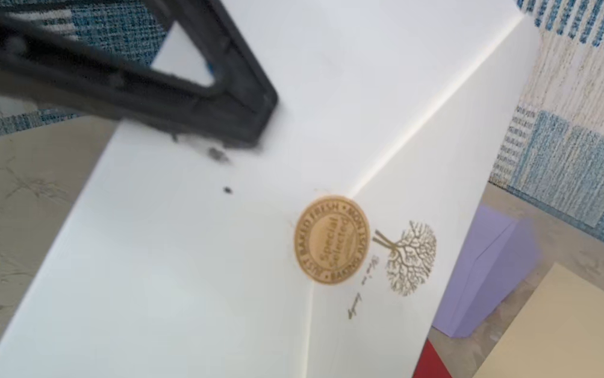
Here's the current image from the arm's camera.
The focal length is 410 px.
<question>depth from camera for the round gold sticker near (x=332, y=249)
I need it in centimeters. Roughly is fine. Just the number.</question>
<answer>13</answer>
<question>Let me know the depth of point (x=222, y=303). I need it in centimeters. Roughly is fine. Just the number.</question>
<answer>11</answer>
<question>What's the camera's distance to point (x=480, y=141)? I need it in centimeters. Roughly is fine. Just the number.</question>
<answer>16</answer>
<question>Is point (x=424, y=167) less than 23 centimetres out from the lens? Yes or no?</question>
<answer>yes</answer>
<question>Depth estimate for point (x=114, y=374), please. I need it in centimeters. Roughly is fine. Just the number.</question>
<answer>10</answer>
